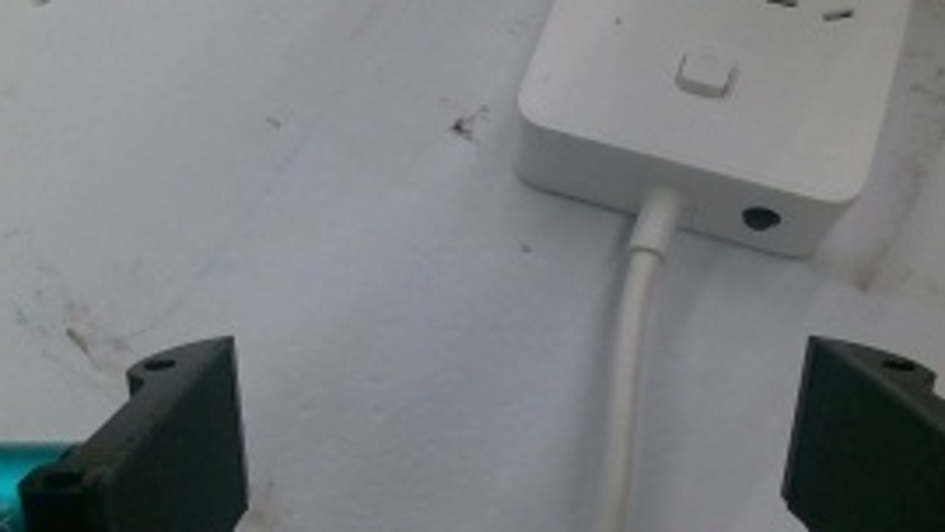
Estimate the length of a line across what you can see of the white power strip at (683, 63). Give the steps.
Actual span: about 8.5 cm
Endpoints: (543, 29), (883, 112)
Span in pixels = sqrt((883 - 543)^2 + (112 - 29)^2) = 350 px
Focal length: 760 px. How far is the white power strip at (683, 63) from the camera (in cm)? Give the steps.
Distance = focal length * actual span / span in pixels = 760 * 8.5 / 350 = 18.5 cm
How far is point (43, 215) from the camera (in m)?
0.230
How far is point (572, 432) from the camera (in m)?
0.195
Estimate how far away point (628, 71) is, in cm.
19.0
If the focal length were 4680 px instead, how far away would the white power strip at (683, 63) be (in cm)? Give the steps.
Distance = focal length * actual span / span in pixels = 4680 * 8.5 / 350 = 113.7 cm
